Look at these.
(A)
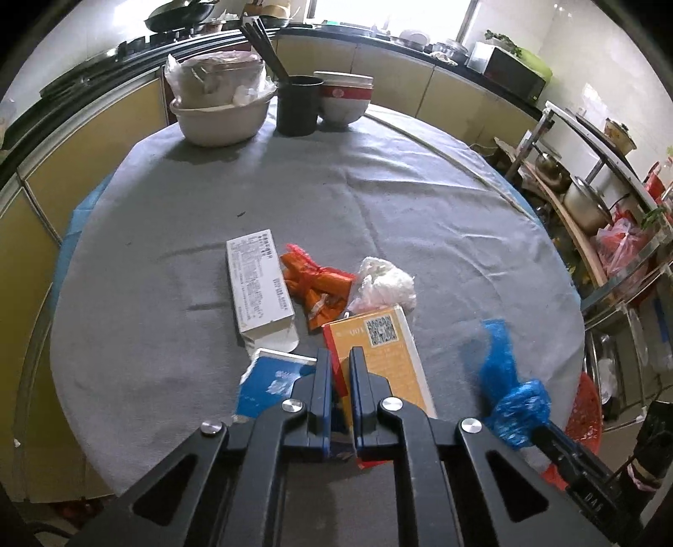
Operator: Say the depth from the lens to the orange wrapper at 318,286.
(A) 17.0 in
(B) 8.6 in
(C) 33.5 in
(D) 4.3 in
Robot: B
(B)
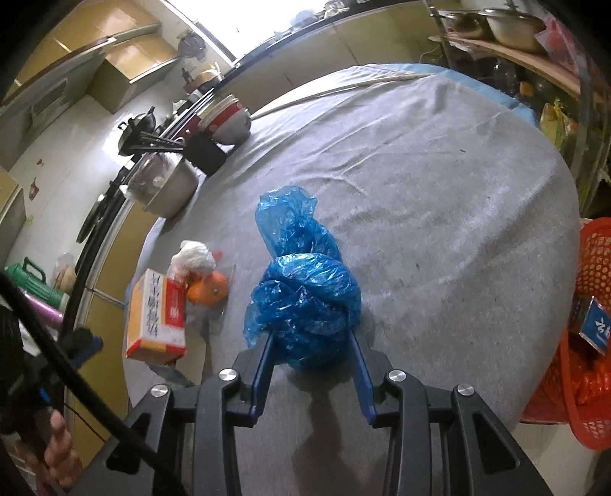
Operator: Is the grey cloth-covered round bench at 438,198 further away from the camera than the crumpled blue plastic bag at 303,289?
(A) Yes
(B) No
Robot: A
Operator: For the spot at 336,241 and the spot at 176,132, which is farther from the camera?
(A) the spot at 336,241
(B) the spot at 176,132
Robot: B
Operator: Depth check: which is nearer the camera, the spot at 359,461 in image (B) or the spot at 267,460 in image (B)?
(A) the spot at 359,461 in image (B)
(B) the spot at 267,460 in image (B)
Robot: A
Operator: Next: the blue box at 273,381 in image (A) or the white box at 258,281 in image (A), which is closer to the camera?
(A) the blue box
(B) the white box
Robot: A
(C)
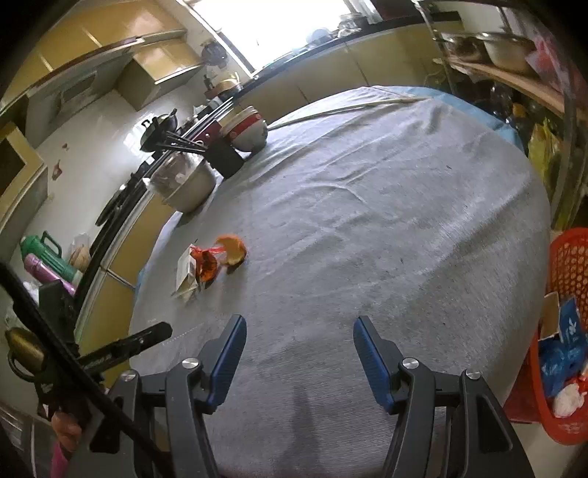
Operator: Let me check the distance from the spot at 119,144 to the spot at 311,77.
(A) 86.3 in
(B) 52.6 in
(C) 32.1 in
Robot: B
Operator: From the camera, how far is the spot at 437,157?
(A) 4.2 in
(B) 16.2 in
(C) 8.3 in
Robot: C
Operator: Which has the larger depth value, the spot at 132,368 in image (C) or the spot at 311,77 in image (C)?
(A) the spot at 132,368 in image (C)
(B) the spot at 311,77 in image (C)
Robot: B
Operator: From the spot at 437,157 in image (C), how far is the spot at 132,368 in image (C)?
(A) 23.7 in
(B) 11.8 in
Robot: A
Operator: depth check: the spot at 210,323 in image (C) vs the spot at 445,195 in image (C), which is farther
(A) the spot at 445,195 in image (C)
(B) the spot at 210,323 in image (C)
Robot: B
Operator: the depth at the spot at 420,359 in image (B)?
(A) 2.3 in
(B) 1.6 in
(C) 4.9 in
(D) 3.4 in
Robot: C
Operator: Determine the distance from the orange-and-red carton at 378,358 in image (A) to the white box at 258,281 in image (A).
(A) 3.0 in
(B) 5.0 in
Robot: B
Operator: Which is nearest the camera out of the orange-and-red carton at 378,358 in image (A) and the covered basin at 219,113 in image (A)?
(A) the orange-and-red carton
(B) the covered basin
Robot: A
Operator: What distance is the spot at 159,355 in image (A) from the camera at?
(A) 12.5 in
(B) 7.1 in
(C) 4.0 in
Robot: B
